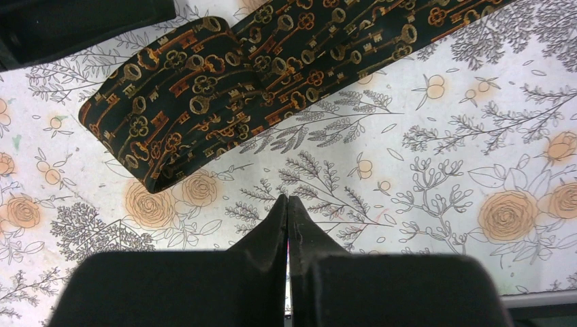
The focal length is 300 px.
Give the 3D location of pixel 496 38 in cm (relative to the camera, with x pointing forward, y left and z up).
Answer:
(18.1, -12.7, 8.0)

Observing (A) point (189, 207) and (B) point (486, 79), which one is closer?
(B) point (486, 79)

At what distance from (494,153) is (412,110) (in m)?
0.064

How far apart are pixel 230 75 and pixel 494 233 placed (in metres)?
0.211

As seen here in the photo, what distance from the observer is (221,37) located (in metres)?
0.160

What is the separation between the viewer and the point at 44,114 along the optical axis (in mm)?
211

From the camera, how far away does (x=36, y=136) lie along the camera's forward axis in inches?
8.49

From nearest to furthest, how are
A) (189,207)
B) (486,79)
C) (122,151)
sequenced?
(122,151)
(486,79)
(189,207)

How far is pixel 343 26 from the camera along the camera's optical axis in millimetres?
176

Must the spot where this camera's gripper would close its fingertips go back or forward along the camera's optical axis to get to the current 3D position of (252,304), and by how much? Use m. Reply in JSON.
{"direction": "back", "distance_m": 0.109}

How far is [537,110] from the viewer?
0.620 ft

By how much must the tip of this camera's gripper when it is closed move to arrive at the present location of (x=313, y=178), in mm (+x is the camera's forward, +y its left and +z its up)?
(60, -16, 10)

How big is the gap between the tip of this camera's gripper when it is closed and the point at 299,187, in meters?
0.063

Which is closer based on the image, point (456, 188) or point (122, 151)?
point (122, 151)

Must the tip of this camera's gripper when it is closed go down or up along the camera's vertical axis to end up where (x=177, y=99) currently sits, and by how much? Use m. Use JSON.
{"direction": "up", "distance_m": 0.055}

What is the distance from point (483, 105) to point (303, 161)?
0.407 ft

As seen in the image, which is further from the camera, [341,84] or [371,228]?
[371,228]

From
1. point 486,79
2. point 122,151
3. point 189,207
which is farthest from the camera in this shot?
point 189,207

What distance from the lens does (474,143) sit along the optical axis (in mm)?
197

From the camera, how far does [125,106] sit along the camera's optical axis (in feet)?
0.528

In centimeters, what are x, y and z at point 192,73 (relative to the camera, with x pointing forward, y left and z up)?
(15.8, 5.3, 5.0)

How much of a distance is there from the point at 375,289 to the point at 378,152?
18.0 cm

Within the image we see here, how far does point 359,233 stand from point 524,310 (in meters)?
0.137

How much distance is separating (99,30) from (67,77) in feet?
0.284

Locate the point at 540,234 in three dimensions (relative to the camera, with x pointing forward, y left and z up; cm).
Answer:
(20.8, -17.8, -4.8)

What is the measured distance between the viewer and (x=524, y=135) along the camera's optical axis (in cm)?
19.3

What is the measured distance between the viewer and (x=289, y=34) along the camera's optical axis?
17.8 cm
